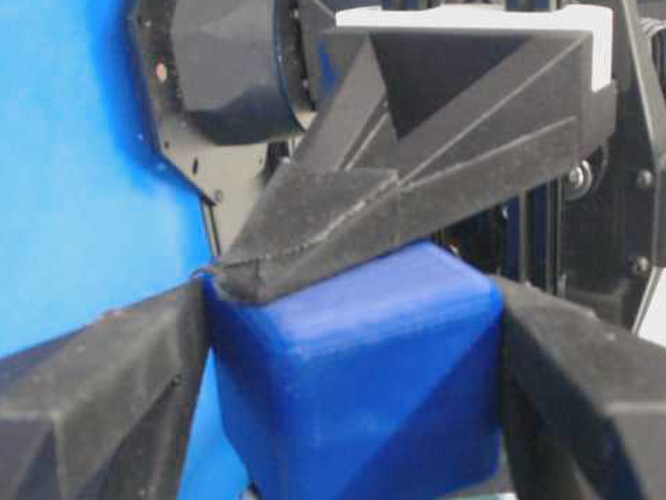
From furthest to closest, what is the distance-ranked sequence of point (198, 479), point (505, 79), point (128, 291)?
1. point (198, 479)
2. point (128, 291)
3. point (505, 79)

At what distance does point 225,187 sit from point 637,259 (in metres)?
0.453

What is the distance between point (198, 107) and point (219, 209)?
0.089 m

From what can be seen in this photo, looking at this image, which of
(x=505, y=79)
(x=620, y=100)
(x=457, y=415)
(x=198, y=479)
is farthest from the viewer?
(x=198, y=479)

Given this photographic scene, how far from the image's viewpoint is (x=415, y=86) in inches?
7.72

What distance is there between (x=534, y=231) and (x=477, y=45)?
0.154 feet

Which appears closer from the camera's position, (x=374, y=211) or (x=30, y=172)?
(x=374, y=211)

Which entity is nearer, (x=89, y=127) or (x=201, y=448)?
(x=89, y=127)

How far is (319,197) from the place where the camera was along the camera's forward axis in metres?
0.149

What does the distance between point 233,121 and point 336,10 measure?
0.097m

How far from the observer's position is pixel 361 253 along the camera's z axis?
5.87 inches

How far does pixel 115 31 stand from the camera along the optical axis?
553 millimetres

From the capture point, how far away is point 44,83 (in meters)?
0.494

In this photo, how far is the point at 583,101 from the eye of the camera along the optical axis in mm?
175

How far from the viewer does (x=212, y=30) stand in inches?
22.45

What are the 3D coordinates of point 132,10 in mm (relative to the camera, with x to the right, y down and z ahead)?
(-117, -140, 540)

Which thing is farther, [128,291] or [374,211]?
[128,291]

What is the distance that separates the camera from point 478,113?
0.163 m

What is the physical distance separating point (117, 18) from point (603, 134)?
426 millimetres

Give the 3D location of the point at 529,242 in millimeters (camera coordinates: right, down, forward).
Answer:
(45, -2, 210)

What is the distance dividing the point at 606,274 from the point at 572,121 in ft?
0.212

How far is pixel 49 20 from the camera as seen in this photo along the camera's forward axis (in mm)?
496

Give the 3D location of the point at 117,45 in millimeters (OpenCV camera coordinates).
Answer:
(-130, -123, 556)
